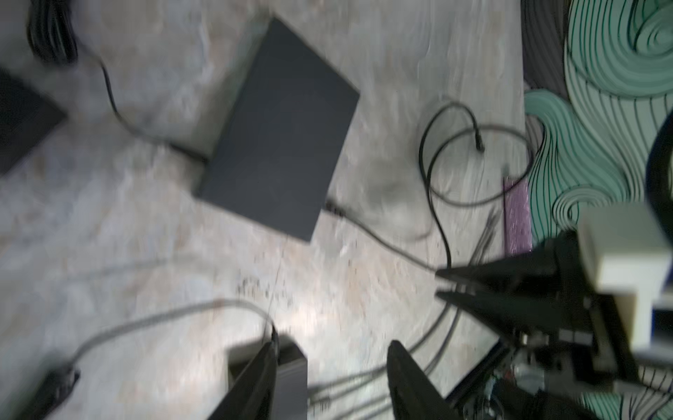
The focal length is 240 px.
Checking: how far is the surface at (112,319) from my camera right now?
17 cm
Let me know the depth of the surface at (382,178).
30 cm
Check whether the distance from the camera to the surface at (278,213) is below 27 cm.
yes
Measure the surface at (350,212) to the surface at (259,51), straight line.
17 cm
Taking depth into account, what's the distance between the surface at (278,213) and the surface at (112,319)?
14 cm
Compare the depth of the surface at (350,212) and the surface at (169,332); which is closer to the camera?
the surface at (169,332)
how far away is the surface at (131,235) from the camera in this shot
17 cm
How far is it from the surface at (169,332) over to the surface at (382,178)?
26 cm
